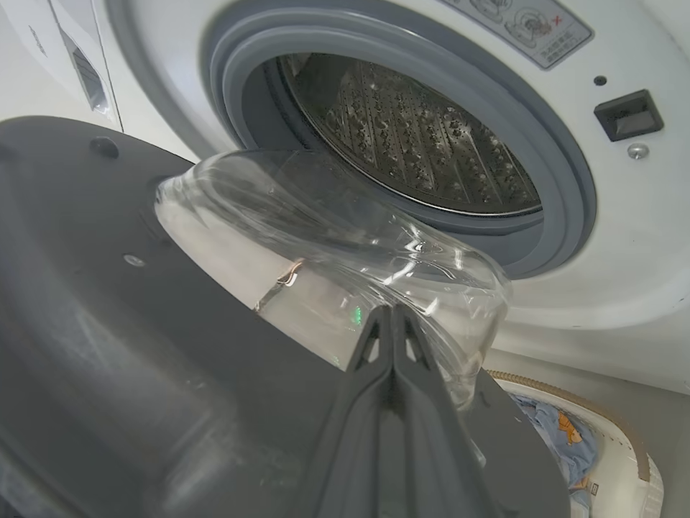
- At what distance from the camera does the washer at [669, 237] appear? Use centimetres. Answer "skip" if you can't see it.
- ~16.9 cm.
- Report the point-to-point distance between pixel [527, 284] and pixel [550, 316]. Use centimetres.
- ~6.2 cm.
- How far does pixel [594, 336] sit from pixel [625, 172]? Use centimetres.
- ~24.9 cm.
